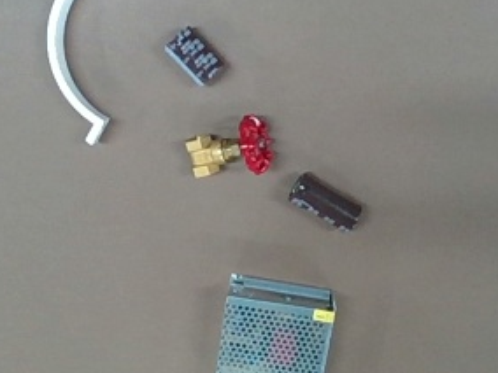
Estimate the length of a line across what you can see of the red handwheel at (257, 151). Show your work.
True size ≈ 5.3 cm
Edge pixels: (252, 114), (261, 174)
Apparent size = √((261 - 252)² + (174 - 114)²) = 61 px
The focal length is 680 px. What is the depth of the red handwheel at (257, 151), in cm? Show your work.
Distance = focal length × true size / apparent size = 680 × 5.3 / 61 = 59.1 cm
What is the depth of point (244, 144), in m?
0.578
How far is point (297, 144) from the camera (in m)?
0.621
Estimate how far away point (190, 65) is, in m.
0.587
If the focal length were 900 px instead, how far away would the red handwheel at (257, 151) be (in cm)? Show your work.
Distance = focal length × true size / apparent size = 900 × 5.3 / 61 = 78.2 cm
